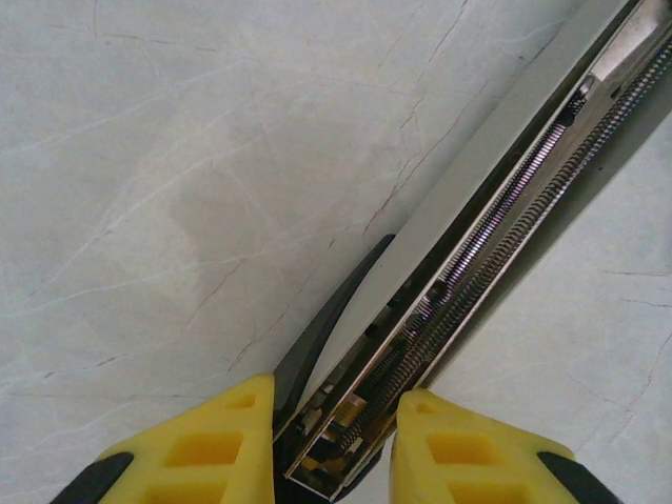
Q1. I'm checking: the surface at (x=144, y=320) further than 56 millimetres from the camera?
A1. Yes.

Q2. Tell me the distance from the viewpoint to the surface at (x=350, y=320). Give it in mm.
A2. 91 millimetres.

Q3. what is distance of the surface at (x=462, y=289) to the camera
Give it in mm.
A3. 83 millimetres.

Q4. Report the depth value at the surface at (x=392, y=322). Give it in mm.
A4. 84 millimetres.

